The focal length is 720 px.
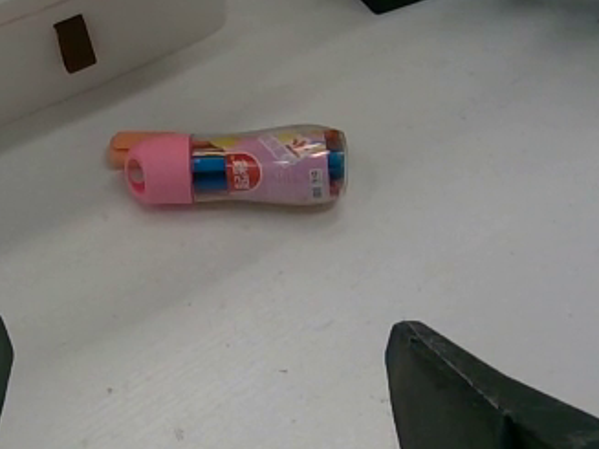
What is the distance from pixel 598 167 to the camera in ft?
1.647

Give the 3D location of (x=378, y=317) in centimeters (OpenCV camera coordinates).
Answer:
(4.4, 5.4, 41.8)

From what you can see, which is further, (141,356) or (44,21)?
(44,21)

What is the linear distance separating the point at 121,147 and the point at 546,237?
0.894 feet

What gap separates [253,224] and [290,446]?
143 mm

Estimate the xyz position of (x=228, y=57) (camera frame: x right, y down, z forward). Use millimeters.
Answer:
(-54, -125, 542)

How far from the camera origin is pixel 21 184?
45.5cm

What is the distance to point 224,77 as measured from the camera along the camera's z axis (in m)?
0.529

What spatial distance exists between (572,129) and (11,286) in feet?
1.275

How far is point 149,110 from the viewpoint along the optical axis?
19.82 inches

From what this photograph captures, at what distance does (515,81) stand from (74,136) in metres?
0.321

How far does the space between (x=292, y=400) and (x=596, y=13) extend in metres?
0.416

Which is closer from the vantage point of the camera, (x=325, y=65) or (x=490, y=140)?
(x=490, y=140)

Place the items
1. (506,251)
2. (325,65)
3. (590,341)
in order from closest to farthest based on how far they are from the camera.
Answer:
(590,341) < (506,251) < (325,65)

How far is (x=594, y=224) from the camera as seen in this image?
47.2 centimetres

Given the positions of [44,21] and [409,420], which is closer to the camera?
[409,420]

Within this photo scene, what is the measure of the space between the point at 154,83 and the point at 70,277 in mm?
172

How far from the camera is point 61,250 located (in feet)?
1.400

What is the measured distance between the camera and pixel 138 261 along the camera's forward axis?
1.401 feet

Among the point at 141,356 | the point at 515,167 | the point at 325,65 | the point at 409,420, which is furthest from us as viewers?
the point at 325,65

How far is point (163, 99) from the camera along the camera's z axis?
0.511 m

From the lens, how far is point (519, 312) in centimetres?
42.9

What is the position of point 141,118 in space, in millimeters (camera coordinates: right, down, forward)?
(-110, -74, 498)
